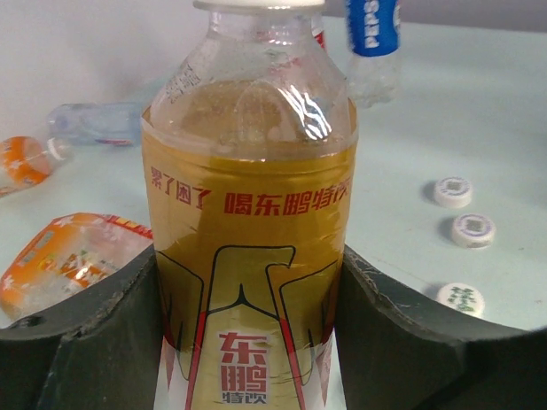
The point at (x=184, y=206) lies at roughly 91 mm from the camera.
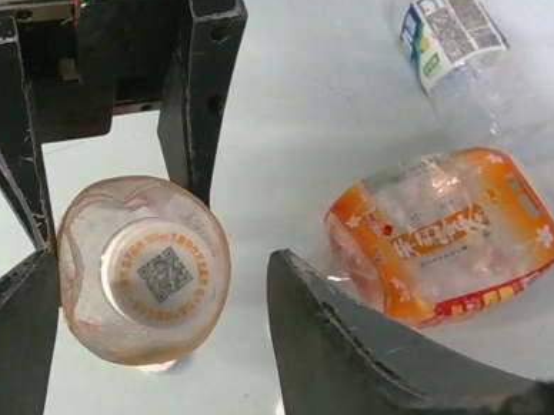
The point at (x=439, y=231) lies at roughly 476 mm from the camera.
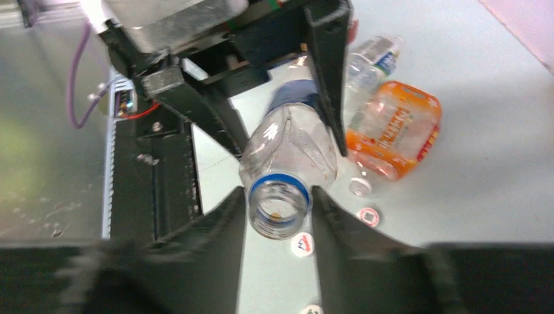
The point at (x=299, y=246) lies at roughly 366 mm from the camera.
